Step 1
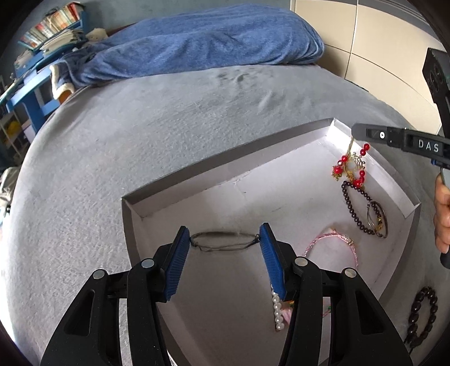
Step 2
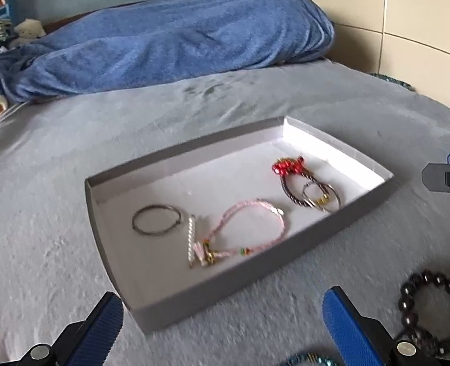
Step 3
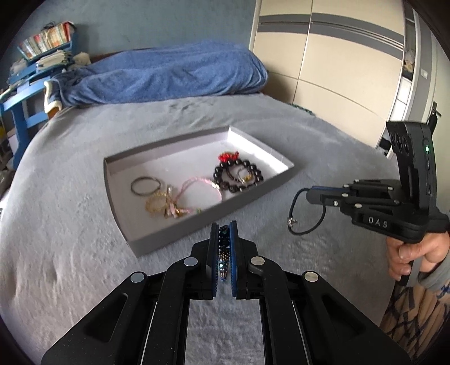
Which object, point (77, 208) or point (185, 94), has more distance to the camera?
point (185, 94)
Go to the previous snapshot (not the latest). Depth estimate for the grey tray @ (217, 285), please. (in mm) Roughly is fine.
176
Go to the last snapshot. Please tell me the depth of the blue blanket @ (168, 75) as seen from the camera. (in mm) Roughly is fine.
768
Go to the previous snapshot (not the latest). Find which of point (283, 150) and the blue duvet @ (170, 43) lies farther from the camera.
blue duvet @ (170, 43)
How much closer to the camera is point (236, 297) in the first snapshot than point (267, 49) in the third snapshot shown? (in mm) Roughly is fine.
1317
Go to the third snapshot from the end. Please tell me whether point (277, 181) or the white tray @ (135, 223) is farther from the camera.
point (277, 181)
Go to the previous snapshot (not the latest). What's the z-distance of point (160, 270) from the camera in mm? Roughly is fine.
217
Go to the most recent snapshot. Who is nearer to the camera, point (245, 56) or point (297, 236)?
point (297, 236)
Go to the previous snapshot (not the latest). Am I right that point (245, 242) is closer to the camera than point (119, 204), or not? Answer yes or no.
yes
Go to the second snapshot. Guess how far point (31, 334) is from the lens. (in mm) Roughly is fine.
161
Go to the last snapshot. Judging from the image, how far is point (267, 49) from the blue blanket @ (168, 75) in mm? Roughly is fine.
1354
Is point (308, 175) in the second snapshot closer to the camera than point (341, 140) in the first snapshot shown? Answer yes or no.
no
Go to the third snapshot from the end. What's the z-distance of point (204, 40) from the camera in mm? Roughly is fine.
564
